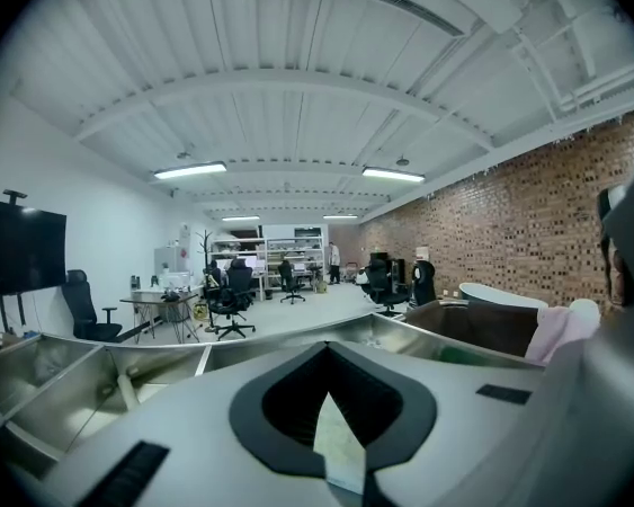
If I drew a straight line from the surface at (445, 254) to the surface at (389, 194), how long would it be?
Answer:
~2.343 m
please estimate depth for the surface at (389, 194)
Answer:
~4.531 m
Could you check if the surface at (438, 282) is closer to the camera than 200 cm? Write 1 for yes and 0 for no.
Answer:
0
